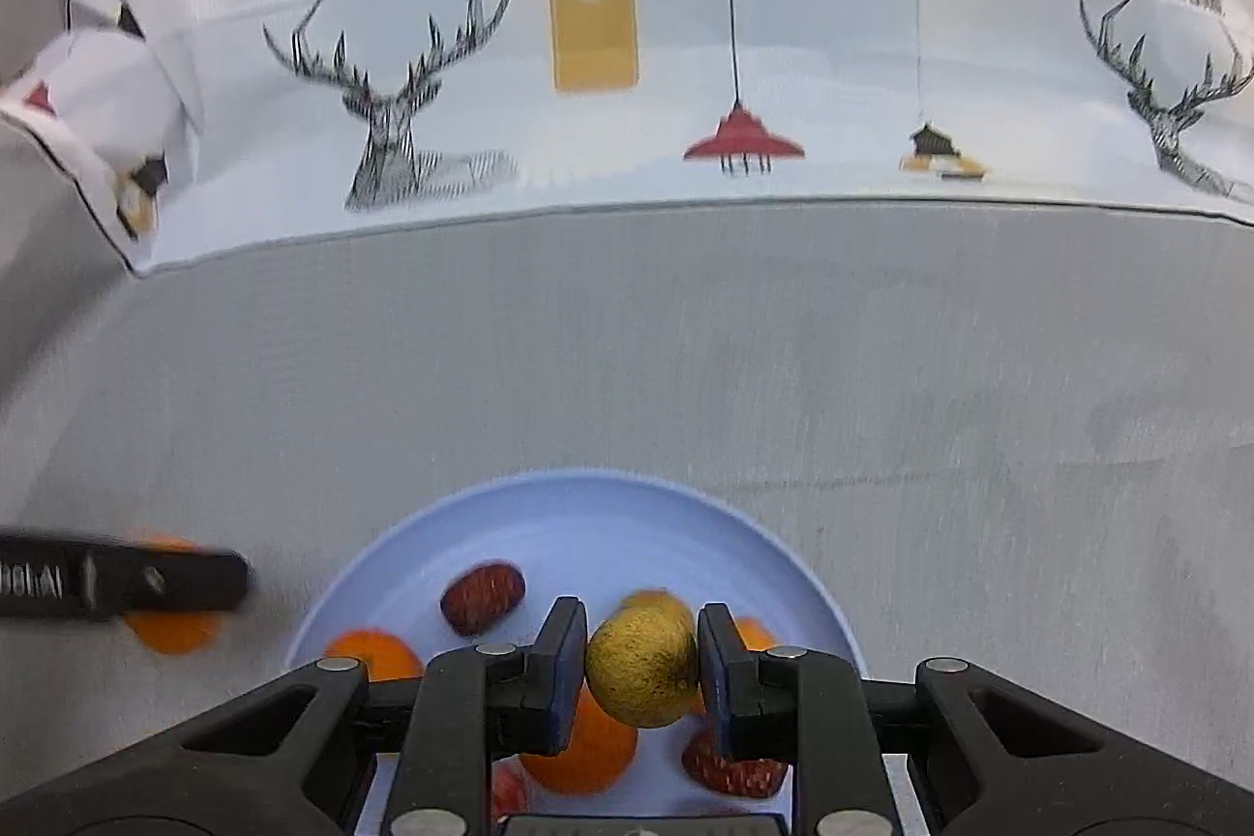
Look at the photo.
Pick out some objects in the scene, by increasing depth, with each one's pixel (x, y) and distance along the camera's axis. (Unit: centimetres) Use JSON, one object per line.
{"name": "red fruit", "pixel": [763, 779], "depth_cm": 20.6}
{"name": "orange fruit", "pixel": [601, 748], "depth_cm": 20.7}
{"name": "orange fruit", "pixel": [755, 636], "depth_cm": 22.3}
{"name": "orange fruit", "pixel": [386, 657], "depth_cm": 22.5}
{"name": "red fruit", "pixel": [478, 599], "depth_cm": 25.1}

